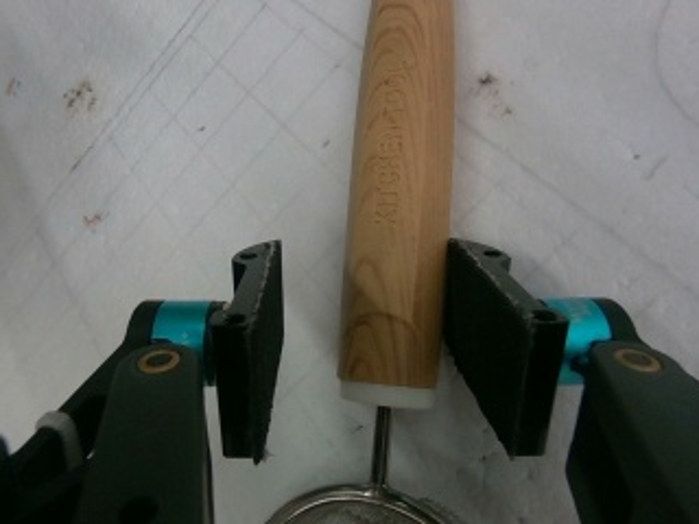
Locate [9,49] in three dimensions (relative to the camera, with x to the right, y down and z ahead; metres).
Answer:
(-0.161, -0.101, 0.212)

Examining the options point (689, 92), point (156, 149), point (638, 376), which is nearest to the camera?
point (638, 376)

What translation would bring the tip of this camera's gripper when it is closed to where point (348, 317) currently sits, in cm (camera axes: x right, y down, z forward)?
(-0.1, 0.6, -0.4)

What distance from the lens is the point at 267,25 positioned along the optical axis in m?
0.15

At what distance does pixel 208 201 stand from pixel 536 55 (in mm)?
98

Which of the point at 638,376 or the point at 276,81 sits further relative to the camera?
the point at 276,81

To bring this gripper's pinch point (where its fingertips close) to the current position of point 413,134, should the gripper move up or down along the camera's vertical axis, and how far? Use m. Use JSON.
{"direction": "up", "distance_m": 0.036}

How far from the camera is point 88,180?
0.17 m

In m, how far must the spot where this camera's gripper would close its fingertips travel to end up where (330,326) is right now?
0.01

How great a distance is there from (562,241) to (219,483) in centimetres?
10.4

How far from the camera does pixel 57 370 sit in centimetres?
15.9

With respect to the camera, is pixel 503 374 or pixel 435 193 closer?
pixel 503 374

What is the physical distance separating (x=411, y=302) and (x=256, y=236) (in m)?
0.06

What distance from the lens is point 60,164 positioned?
0.591 ft

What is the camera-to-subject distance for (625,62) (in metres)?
0.11

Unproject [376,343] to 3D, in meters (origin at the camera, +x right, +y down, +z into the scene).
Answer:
(0.006, 0.018, 0.104)

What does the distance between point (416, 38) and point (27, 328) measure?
0.548ft

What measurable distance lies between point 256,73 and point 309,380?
97 mm

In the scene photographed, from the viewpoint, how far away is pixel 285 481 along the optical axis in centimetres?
11.9

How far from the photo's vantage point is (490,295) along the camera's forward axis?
0.256ft

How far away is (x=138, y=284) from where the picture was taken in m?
0.15

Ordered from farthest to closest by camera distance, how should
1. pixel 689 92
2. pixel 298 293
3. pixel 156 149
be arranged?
pixel 156 149
pixel 298 293
pixel 689 92

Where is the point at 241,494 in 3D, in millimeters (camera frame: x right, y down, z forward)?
(-29, 61, 123)

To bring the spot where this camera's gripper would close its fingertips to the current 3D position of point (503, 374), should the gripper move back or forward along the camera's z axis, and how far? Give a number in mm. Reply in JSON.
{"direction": "back", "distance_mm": 39}

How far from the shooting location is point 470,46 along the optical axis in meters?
0.12

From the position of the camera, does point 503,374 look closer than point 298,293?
Yes

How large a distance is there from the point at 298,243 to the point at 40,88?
15.3 centimetres
